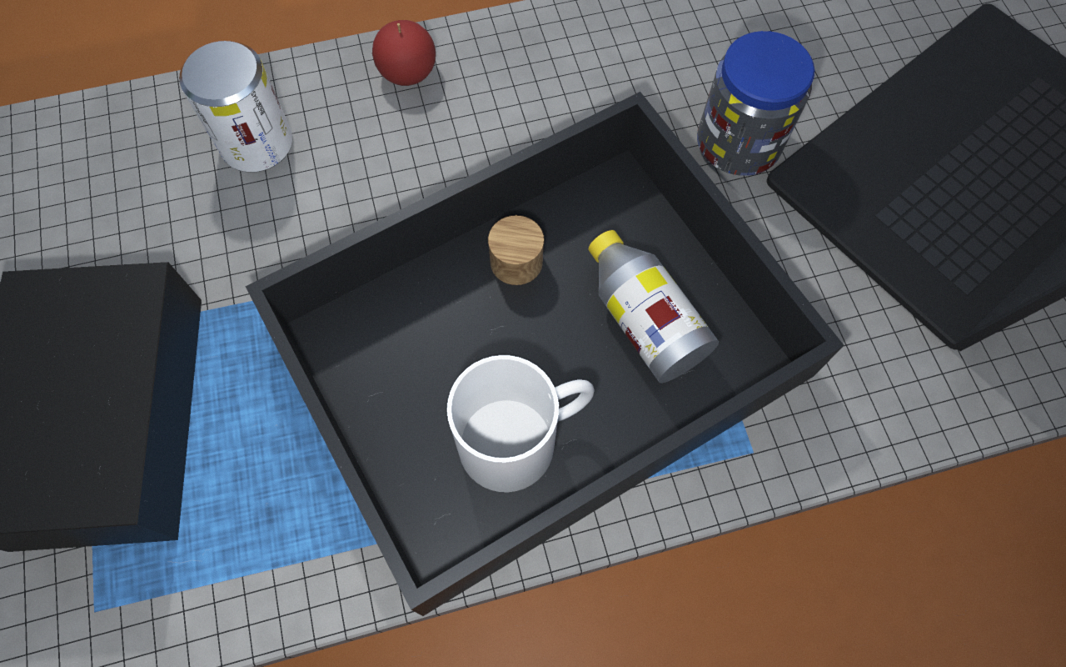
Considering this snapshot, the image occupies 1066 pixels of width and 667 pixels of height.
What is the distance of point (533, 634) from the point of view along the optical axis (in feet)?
4.283

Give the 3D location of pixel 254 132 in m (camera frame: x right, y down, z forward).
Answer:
(-0.261, -0.189, 0.754)

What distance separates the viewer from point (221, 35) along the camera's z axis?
178.3 centimetres

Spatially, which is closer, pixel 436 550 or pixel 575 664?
pixel 436 550

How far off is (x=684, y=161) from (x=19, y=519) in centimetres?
61.0

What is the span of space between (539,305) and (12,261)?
505 millimetres

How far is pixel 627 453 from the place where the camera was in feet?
2.283

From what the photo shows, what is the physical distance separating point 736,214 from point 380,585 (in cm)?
43.7

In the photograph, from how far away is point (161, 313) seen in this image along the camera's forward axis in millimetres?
663

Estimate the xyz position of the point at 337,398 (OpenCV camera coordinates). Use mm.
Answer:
(-173, 57, 713)

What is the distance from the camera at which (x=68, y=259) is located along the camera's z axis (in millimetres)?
769

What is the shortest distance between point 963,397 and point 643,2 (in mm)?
533

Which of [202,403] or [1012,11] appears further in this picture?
[1012,11]

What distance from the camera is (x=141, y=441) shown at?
0.620 m

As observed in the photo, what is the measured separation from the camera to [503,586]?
0.656 m

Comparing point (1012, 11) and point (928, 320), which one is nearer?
point (928, 320)

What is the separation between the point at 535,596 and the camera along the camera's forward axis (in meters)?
1.329

